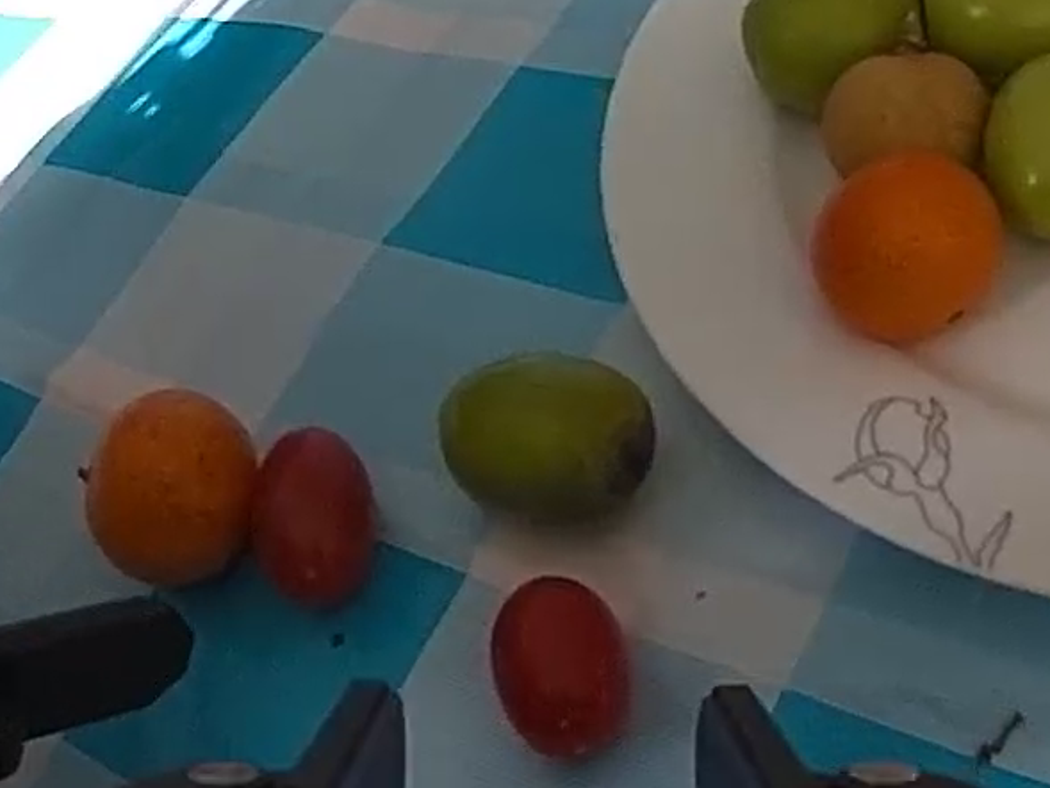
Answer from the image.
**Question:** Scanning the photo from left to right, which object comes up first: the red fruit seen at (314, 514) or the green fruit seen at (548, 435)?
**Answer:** The red fruit

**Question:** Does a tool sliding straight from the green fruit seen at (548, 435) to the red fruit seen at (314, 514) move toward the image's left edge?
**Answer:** Yes

